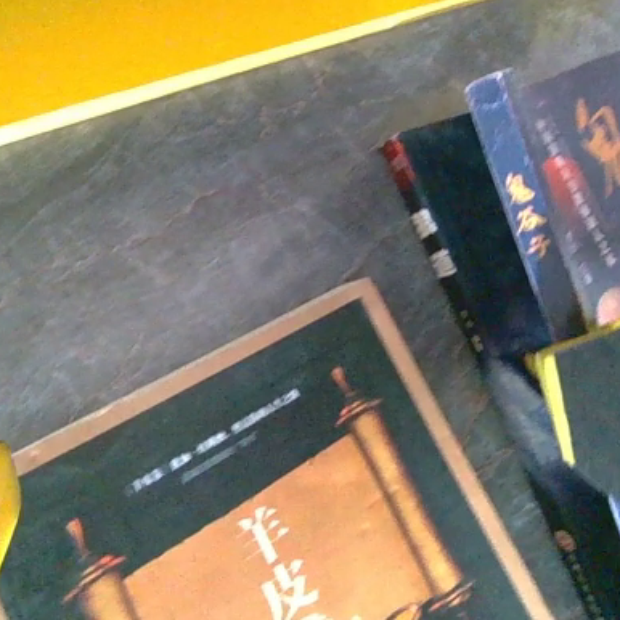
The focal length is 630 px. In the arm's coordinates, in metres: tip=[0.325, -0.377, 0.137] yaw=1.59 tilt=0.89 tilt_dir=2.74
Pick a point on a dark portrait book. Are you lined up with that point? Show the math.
Dark portrait book: at (289, 476)
Going straight down, the gripper lands at: (163, 466)
Offset right in the picture ≈ 0.040 m
Offset up in the picture ≈ -0.003 m
Picture right, in the arm's axes = (cos(yaw), sin(yaw)) = (cos(1.59), sin(1.59)) = (-0.019, 1.000)
Picture up, in the arm's axes = (-sin(yaw), cos(yaw)) = (-1.000, -0.019)
Move = offset right × picture right + offset up × picture up = 0.040 × (-0.019, 1.000) + (-0.003) × (-1.000, -0.019) = (0.002, 0.040) m
New position = tip + move = (0.325, -0.377) + (0.002, 0.040) = (0.327, -0.337) m
Distance to move = √(0.002² + 0.040²) = 0.040 m
Lined up (within 0.02 m)? 0.040 ≥ 0.02, so no
